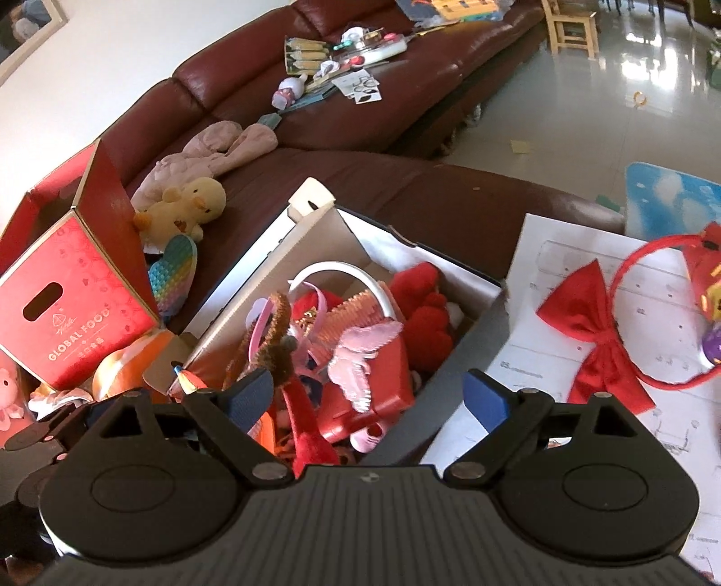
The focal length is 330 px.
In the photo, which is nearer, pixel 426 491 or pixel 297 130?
pixel 426 491

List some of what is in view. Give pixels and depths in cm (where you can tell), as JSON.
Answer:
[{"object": "red headband", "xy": [649, 251], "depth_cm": 25.2}, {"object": "yellow plush duck", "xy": [189, 206], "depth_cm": 68.5}, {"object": "white paper", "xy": [609, 271]}, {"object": "brown leather sofa", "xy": [406, 189], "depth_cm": 55.9}, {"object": "large red bow", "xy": [594, 324], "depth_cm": 27.5}, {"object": "rainbow pop toy", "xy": [176, 274], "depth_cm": 64.5}]

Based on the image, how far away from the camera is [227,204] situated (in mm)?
798

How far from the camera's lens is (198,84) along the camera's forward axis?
3.478 feet

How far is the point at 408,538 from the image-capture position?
0.132 ft

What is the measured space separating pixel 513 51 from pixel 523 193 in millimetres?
1574

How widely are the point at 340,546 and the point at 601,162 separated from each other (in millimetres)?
1481

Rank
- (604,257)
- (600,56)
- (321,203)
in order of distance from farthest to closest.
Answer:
(600,56), (321,203), (604,257)

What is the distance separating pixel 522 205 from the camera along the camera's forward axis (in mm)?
452

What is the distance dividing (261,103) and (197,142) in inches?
13.04

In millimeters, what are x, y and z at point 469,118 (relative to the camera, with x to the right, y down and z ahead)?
(460, -804, 1371)

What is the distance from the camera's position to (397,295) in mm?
331

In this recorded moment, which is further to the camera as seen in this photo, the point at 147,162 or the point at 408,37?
the point at 408,37

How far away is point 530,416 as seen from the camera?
74 millimetres

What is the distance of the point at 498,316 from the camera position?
10.55 inches

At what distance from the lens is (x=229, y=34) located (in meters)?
1.097

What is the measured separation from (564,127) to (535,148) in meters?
0.251

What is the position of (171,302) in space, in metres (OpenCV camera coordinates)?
(-0.419, 0.023, 0.621)
